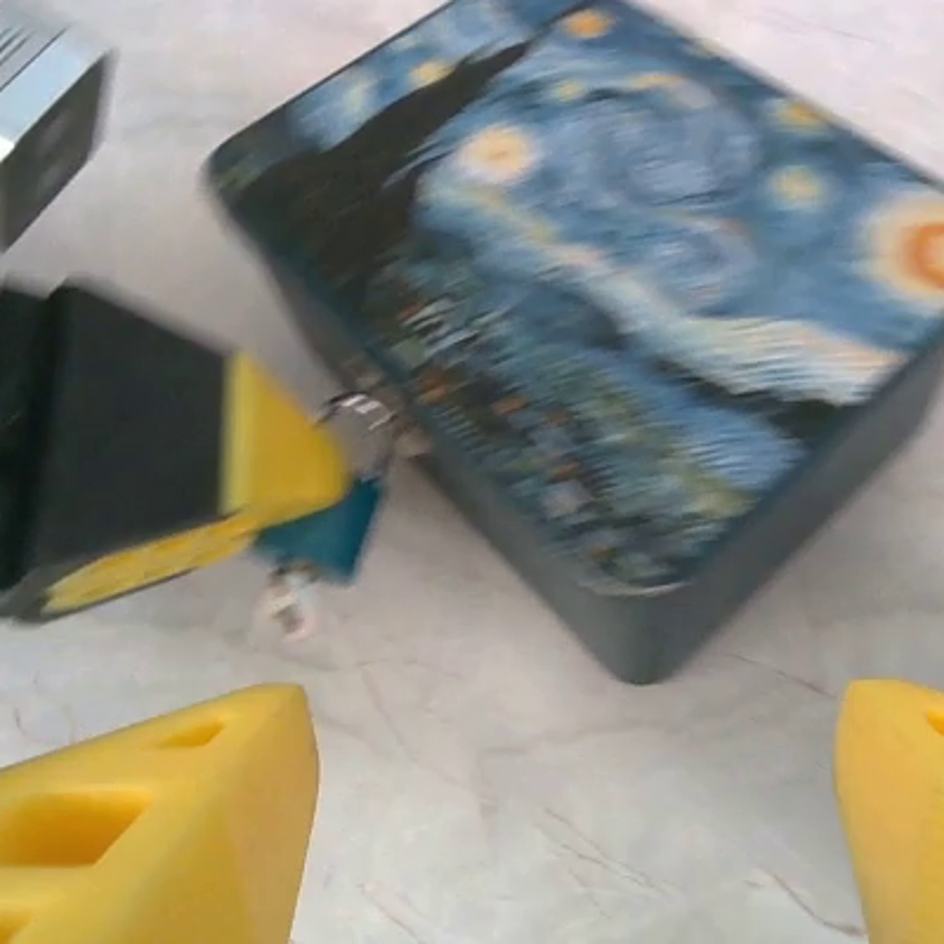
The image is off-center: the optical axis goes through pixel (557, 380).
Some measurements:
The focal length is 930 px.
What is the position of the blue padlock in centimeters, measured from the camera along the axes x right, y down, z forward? (-5.0, 3.2, 21.0)
